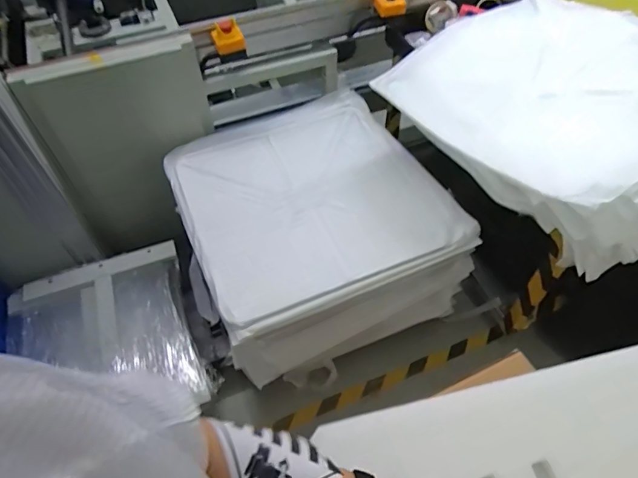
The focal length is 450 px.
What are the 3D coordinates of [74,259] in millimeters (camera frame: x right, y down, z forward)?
(-951, 79, 1766)

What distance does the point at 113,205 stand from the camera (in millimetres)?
1752

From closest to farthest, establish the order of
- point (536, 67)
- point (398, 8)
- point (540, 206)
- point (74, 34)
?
point (540, 206)
point (536, 67)
point (398, 8)
point (74, 34)

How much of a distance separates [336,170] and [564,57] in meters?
0.724

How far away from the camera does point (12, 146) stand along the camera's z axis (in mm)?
1447

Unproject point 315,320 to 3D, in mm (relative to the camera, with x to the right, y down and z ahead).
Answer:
(-10, 212, 1183)

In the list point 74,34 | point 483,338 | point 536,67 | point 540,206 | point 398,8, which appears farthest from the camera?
point 74,34

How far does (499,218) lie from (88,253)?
1773 mm

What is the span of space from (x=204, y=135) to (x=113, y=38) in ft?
1.589

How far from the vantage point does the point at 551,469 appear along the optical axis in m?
0.643

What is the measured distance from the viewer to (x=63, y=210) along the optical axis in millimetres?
1684

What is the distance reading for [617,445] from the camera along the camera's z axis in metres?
0.670

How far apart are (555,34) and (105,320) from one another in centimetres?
171.0

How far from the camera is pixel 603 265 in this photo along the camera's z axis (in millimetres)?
1024

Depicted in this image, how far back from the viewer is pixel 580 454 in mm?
659

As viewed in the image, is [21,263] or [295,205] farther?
[21,263]

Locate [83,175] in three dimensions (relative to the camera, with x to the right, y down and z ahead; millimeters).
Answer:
(-852, -229, 1646)

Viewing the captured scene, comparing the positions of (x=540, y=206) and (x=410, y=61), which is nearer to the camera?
(x=540, y=206)

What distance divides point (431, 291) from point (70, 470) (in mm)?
1198

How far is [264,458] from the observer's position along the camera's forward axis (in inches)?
17.20

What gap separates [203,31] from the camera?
1.399 meters

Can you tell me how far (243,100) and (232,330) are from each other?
1.126 m

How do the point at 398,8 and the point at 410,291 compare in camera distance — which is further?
the point at 398,8
